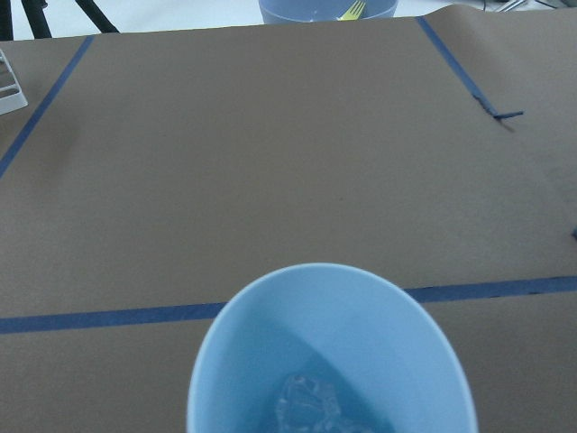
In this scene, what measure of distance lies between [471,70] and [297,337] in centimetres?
35.7

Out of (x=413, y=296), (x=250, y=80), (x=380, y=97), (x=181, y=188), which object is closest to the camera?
(x=413, y=296)

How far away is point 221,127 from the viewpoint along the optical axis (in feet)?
1.169

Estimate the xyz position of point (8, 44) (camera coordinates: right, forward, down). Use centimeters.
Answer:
(-33.1, 49.1, -20.6)

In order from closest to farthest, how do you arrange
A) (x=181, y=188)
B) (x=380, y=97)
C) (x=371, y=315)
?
(x=371, y=315) < (x=181, y=188) < (x=380, y=97)

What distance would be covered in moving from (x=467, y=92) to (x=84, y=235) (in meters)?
0.342

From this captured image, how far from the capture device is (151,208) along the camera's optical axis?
289mm

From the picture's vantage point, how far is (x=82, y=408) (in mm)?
197

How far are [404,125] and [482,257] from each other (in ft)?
0.468

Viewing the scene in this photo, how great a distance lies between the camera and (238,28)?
502 mm

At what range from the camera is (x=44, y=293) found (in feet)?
0.796

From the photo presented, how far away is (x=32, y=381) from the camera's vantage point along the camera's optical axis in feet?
0.678

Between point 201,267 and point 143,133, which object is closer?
point 201,267

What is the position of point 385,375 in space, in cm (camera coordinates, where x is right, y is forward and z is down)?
(3.7, 16.1, 6.0)

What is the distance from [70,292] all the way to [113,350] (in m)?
0.051

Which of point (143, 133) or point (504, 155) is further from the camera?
point (143, 133)

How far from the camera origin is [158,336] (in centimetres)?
22.2

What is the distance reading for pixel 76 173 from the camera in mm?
319

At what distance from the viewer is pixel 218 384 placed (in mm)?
144

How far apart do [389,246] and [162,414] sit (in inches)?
6.12

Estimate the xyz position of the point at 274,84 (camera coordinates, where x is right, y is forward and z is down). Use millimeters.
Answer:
(-14, 405, -130)

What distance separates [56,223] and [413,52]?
37.5cm

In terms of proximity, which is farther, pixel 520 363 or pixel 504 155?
pixel 504 155
